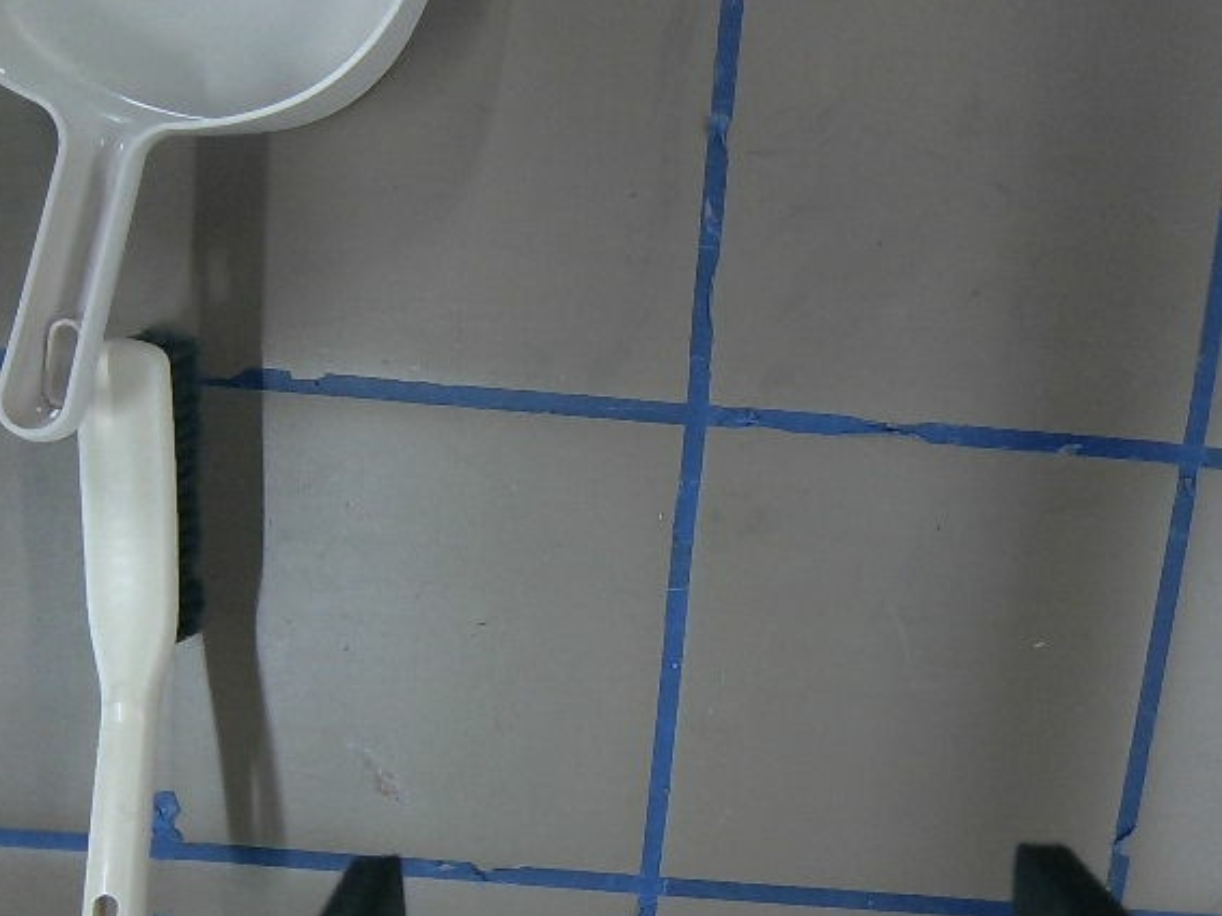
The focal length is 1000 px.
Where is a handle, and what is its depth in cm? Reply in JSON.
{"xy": [85, 231], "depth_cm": 38.9}
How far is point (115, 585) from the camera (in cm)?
42.3
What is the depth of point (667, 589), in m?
0.487
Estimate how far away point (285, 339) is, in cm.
46.7
